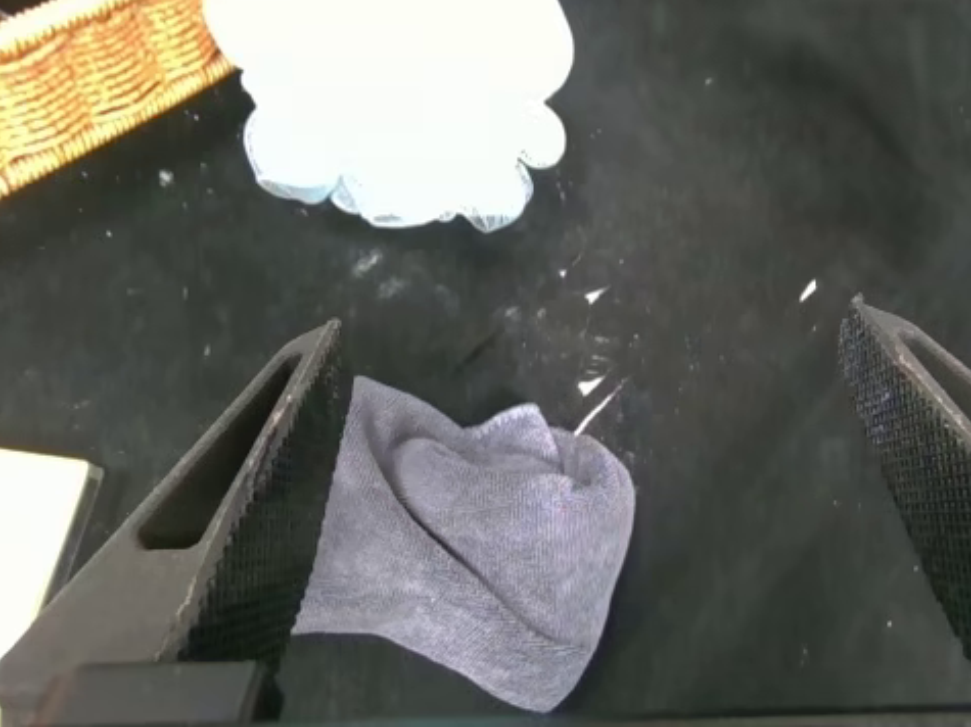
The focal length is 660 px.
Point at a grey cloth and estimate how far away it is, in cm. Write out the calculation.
Location: (473, 534)
Edge pixels: (441, 665), (504, 411)
Size in the image = √((504 - 441)² + (665 - 411)²) = 262 px
Actual size ≈ 9.5 cm
Distance = focal length · actual size / size in the image = 660 · 9.5 / 262 = 23.9 cm
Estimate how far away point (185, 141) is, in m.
0.28
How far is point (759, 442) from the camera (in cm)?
32.2
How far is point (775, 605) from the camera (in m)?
0.30
